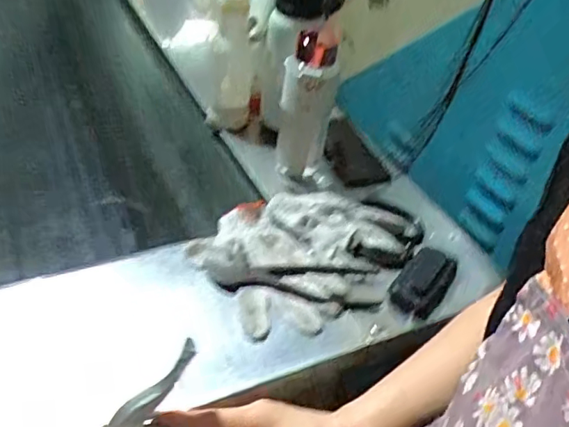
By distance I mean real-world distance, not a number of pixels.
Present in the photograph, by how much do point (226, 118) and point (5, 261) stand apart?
1.196 feet

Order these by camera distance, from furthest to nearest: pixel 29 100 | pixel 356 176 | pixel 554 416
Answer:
pixel 356 176
pixel 29 100
pixel 554 416

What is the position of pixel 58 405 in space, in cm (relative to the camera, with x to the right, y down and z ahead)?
(-20.5, 17.5, 48.3)

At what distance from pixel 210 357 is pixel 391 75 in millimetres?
512

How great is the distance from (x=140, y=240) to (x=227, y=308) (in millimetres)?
221

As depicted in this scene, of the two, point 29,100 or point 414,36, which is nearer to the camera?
point 29,100

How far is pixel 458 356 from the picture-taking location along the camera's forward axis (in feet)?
1.45

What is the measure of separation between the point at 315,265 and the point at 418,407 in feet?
0.75

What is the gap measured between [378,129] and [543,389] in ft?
1.94

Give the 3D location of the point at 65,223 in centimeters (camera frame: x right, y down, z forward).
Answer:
(-27.6, 1.3, 66.9)

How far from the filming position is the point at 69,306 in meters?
0.56

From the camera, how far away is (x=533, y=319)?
0.883ft

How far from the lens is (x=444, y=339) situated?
46.4cm

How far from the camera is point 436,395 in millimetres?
428

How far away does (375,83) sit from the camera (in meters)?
0.78

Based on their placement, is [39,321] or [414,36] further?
[414,36]

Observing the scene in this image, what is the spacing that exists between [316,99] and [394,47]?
22.3cm

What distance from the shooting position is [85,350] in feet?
1.71

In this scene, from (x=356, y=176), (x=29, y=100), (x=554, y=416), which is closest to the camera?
(x=554, y=416)

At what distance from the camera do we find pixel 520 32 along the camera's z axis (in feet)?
2.22

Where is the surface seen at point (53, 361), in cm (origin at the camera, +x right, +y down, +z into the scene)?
(-22.3, 14.3, 51.4)

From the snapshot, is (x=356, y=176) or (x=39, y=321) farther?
(x=356, y=176)

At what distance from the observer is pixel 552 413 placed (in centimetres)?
23.6
